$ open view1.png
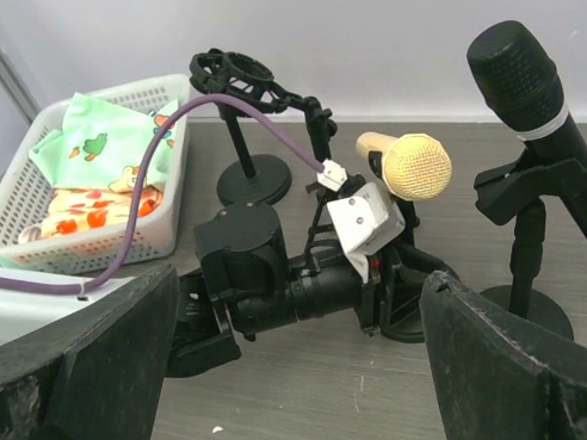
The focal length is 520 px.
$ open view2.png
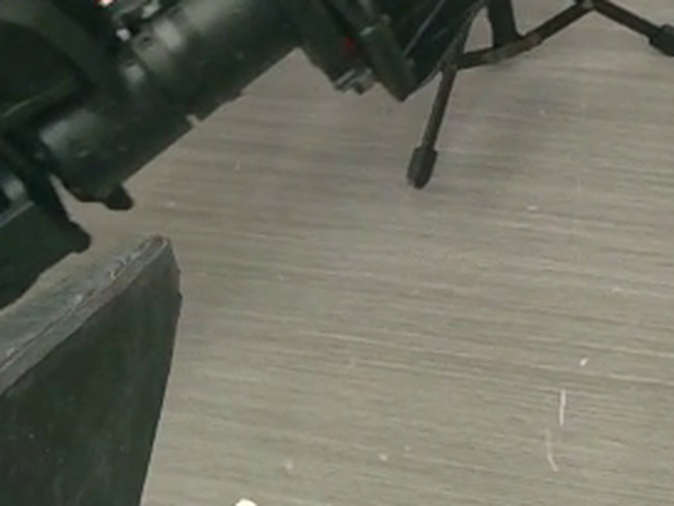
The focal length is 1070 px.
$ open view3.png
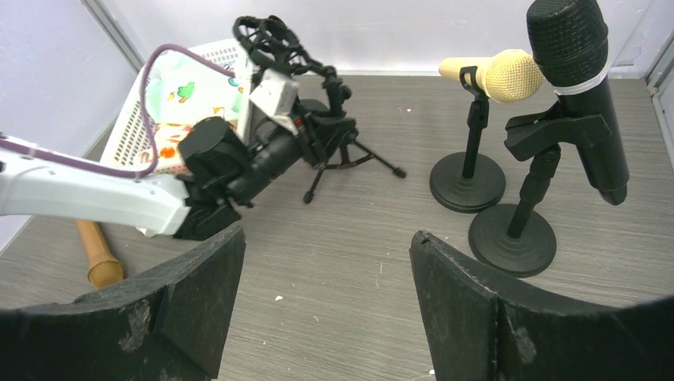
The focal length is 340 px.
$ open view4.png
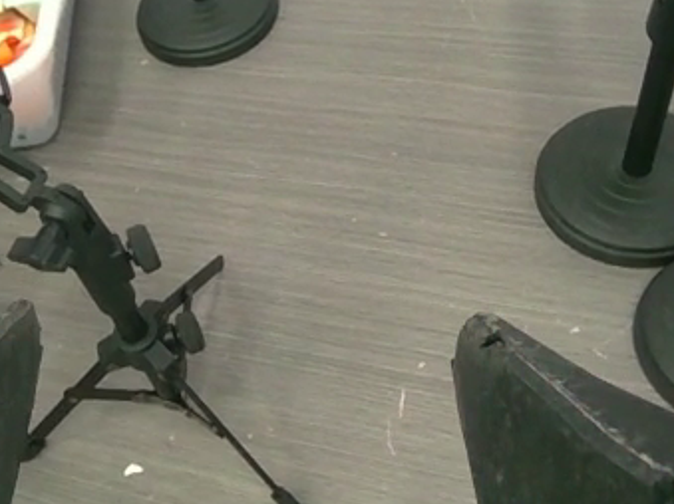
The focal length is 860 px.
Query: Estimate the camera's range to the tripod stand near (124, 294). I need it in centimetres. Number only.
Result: 37.7
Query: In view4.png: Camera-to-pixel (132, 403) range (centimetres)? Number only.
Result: 49.5
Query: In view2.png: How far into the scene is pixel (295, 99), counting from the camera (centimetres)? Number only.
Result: 63.3
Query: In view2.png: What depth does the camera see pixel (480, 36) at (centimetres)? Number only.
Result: 62.5
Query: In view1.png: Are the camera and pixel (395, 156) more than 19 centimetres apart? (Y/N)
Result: Y
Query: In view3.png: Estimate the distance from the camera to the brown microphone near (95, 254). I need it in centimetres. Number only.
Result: 55.9
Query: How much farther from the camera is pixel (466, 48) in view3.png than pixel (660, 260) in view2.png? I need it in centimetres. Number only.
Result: 16.2
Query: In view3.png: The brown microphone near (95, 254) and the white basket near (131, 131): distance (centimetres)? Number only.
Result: 24.3
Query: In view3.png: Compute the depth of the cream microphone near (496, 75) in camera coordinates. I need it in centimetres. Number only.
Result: 31.6
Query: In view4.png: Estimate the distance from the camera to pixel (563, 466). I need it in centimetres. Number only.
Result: 10.0
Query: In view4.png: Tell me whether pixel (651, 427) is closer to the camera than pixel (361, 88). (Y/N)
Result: Y
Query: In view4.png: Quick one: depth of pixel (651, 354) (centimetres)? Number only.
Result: 46.5
